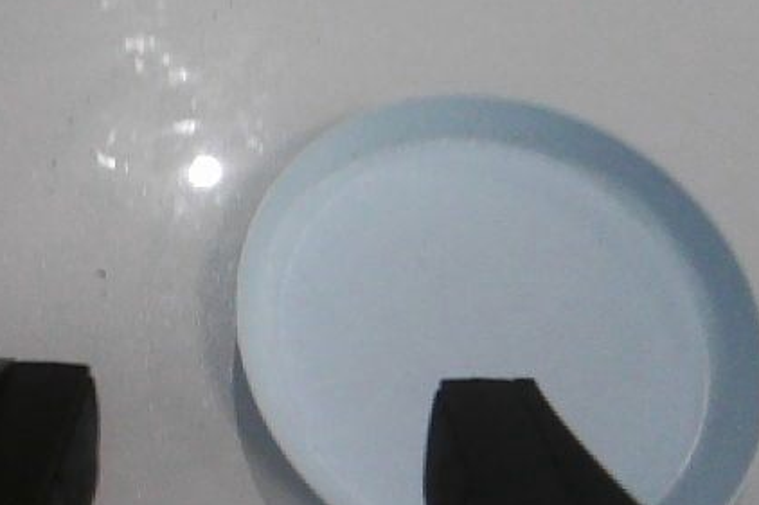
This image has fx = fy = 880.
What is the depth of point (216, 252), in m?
0.332
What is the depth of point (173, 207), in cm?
34.0
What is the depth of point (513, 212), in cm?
35.0
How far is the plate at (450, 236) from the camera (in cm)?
32.5
